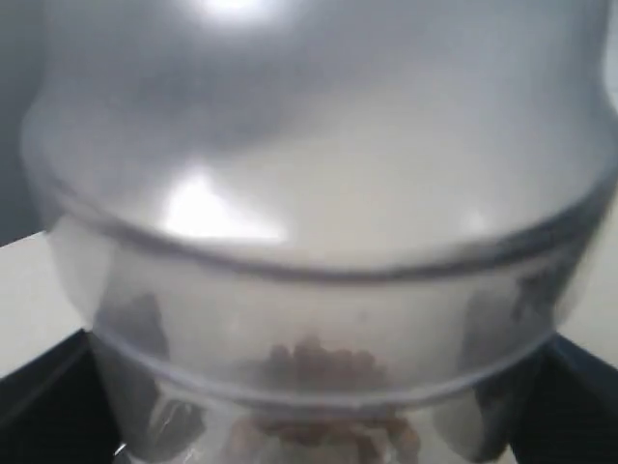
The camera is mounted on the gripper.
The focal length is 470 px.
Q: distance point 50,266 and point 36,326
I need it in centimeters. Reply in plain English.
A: The distance is about 6.9 centimeters.
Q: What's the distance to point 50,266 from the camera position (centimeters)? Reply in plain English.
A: I'd say 43.6 centimeters.
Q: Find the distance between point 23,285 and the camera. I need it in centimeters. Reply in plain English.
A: Roughly 41.6 centimeters from the viewpoint.
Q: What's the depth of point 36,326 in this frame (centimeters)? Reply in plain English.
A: Looks like 38.4 centimeters.
